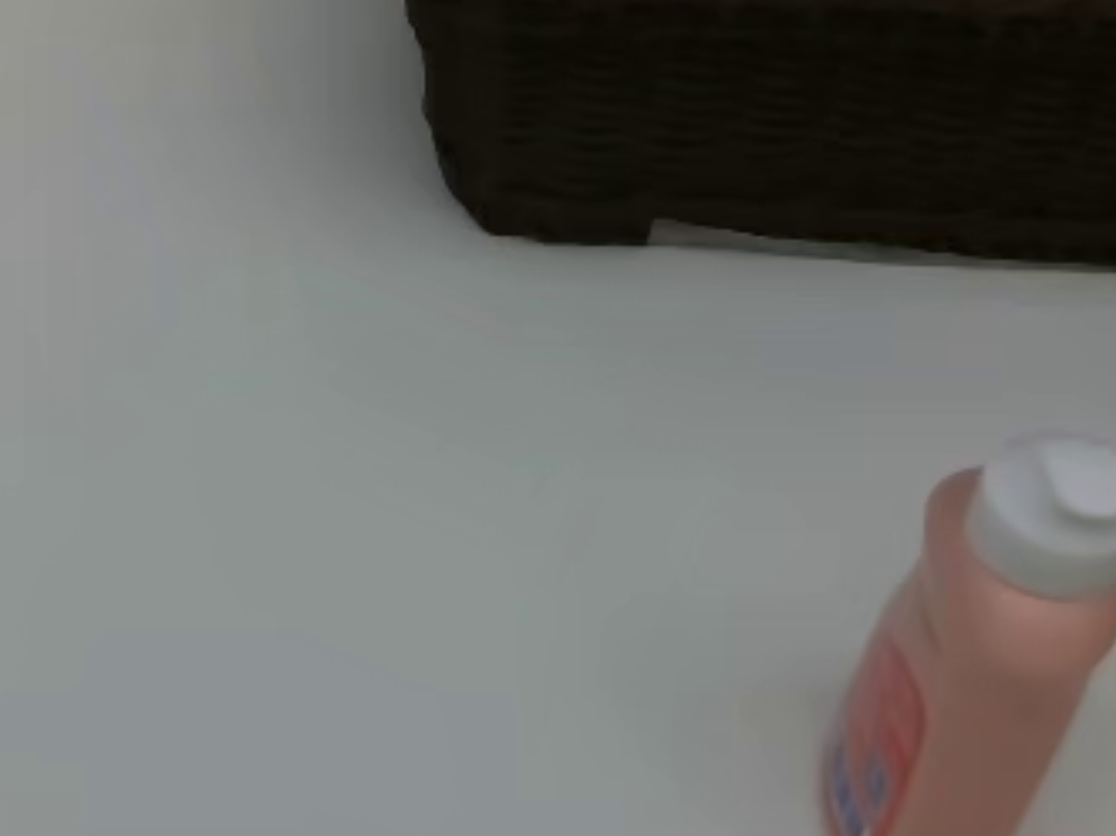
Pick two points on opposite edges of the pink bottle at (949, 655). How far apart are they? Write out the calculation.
Actual size ≈ 3.9 cm
Endpoints: (876, 625), (1072, 708)
Apparent size = √((1072 − 876)² + (708 − 625)²) = 213 px
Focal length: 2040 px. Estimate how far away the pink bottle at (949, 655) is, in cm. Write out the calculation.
Depth = focal length × actual size / apparent size = 2040 × 3.9 / 213 = 37.4 cm
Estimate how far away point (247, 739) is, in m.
0.44
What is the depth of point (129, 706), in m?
0.44
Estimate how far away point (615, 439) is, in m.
0.49
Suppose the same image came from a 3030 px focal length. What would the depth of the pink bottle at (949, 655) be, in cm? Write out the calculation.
Depth = focal length × actual size / apparent size = 3030 × 3.9 / 213 = 55.5 cm
